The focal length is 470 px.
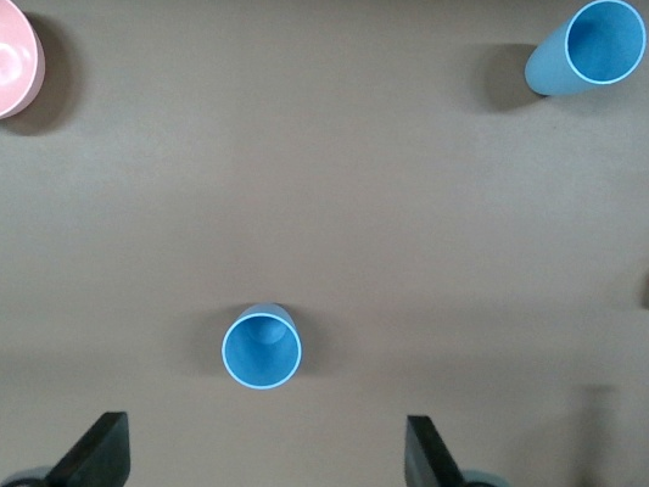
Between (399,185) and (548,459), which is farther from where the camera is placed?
(548,459)

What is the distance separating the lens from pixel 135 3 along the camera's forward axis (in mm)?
521

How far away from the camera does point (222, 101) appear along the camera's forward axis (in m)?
0.538

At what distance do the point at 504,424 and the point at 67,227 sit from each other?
588 millimetres

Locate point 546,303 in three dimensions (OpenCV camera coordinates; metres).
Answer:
(0.271, 0.074, 0.585)

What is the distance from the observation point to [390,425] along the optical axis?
23.16 inches

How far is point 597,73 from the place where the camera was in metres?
0.514

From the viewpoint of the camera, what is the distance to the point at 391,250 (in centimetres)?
56.7

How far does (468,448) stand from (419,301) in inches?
8.01

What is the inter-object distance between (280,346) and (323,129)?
25.6 cm

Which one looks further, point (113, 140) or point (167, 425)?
point (167, 425)

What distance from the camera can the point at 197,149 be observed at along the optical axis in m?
0.541

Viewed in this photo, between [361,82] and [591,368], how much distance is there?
17.80 inches

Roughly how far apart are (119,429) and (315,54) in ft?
1.597

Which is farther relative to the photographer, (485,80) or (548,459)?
(548,459)

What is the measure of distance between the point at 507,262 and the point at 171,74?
1.481 ft

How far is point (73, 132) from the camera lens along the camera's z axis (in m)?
0.530

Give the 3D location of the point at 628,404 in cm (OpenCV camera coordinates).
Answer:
(38.6, 20.5, 60.5)

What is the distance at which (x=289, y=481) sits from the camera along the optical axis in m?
0.587

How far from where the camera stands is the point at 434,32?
1.792 ft

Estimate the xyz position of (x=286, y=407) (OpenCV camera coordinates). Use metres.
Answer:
(-0.047, 0.204, 0.578)
